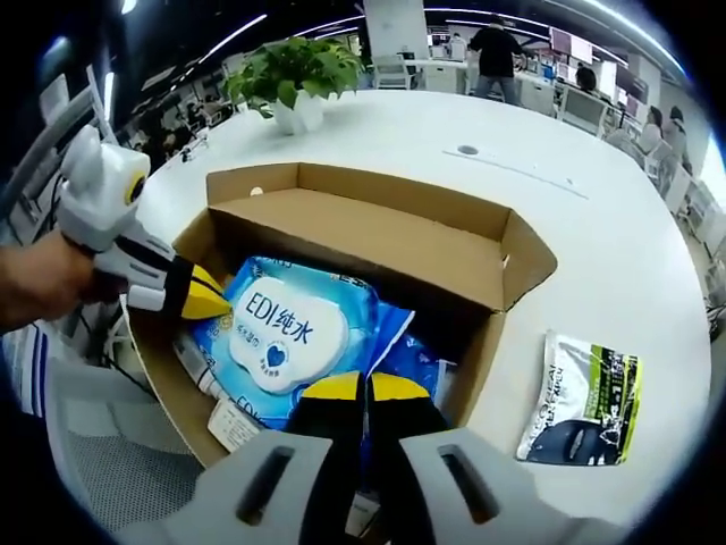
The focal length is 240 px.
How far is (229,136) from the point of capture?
82.2 cm

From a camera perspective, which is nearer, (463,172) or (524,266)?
(524,266)

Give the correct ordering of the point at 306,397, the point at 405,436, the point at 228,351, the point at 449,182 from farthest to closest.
1. the point at 449,182
2. the point at 228,351
3. the point at 306,397
4. the point at 405,436

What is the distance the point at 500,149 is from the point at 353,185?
33.4 centimetres

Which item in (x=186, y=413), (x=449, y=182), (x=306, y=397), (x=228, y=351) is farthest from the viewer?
(x=449, y=182)

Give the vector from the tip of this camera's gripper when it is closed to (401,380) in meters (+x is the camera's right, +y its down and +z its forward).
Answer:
(0.005, -0.005, -0.029)

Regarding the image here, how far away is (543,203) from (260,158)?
2.010 ft

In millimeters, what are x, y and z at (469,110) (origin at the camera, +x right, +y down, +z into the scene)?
(322, -483, 563)

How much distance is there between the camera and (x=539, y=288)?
19.6 cm

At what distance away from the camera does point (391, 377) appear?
103mm

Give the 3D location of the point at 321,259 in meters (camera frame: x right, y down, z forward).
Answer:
(-0.029, -0.006, 0.165)

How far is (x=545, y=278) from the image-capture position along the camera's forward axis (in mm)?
91

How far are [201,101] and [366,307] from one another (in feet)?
23.396

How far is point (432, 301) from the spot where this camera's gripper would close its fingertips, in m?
0.046

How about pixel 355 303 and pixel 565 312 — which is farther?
pixel 565 312

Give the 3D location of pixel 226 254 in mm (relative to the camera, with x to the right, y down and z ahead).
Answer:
(-172, -17, 263)

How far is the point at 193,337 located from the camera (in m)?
0.186

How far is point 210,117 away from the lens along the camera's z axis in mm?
4075

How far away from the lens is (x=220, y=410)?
0.115 m

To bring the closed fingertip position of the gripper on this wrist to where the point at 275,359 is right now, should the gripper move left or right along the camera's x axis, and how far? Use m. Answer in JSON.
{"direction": "left", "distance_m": 0.067}

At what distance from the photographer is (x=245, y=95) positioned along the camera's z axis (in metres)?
0.437

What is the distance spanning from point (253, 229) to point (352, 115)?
0.610 meters

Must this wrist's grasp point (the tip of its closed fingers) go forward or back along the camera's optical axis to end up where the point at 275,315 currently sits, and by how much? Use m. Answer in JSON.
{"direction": "forward", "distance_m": 0.029}

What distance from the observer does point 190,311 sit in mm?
154

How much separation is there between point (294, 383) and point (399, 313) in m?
0.074

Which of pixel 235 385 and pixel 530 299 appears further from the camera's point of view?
pixel 530 299

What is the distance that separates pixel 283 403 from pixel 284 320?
0.055 metres
